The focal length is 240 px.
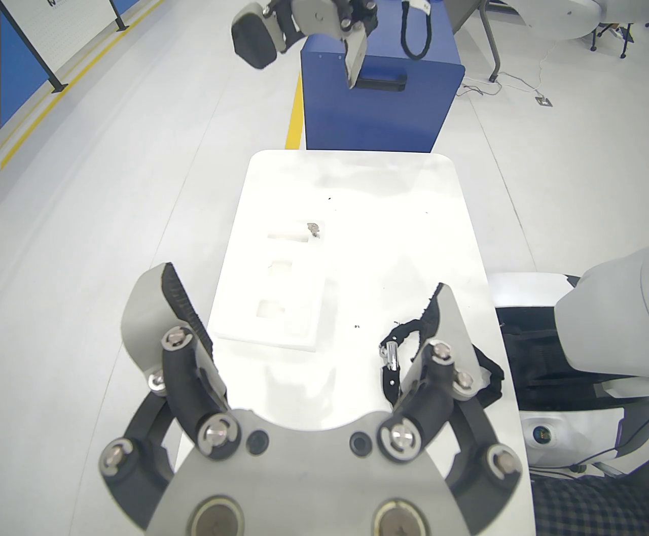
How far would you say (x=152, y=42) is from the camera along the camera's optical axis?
2547 millimetres

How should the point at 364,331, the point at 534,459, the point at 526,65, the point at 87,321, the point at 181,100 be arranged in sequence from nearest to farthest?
the point at 364,331
the point at 534,459
the point at 87,321
the point at 181,100
the point at 526,65

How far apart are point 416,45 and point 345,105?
228 mm

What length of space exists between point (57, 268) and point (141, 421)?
6.049 feet

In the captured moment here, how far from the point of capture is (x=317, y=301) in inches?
18.79

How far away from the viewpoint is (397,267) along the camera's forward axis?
547mm

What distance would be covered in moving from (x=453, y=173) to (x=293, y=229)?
496 mm

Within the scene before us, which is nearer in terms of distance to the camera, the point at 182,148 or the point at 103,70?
the point at 182,148

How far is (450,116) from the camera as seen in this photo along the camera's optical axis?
5.816ft

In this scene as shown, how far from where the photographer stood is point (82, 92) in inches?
84.75

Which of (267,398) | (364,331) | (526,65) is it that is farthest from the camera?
(526,65)

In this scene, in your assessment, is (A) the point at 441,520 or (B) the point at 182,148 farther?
(B) the point at 182,148

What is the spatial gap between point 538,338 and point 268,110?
2108 millimetres

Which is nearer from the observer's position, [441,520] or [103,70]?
[441,520]

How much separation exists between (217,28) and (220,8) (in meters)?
0.694

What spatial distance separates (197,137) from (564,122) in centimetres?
284.0

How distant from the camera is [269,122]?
1771 millimetres

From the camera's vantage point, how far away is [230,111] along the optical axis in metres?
1.851

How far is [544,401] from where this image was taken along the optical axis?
0.666 metres

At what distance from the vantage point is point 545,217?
1350 mm

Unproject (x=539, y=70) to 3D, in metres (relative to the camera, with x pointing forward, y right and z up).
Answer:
(2.061, 2.200, 1.930)

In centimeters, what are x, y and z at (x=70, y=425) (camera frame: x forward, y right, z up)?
(95.1, -103.8, -65.9)

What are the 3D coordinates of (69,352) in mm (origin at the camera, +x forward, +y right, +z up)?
(1086, -1155, -383)
